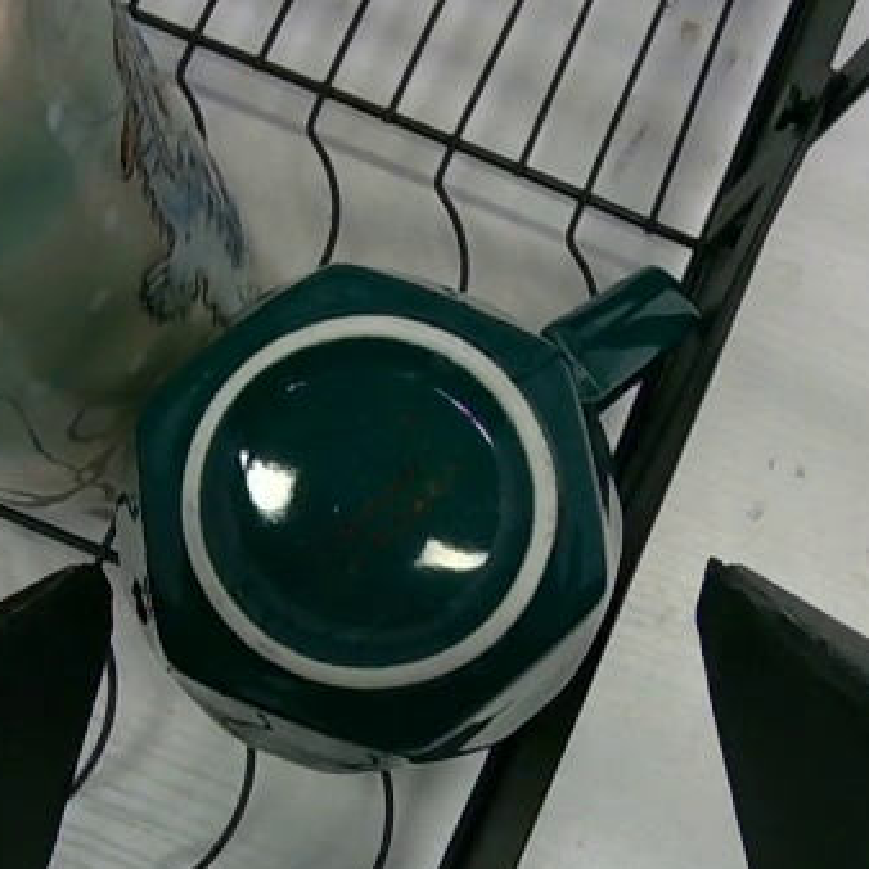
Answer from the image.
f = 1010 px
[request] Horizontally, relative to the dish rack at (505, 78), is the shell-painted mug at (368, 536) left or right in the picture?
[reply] left
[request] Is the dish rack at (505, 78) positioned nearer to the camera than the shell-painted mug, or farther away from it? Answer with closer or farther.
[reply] farther
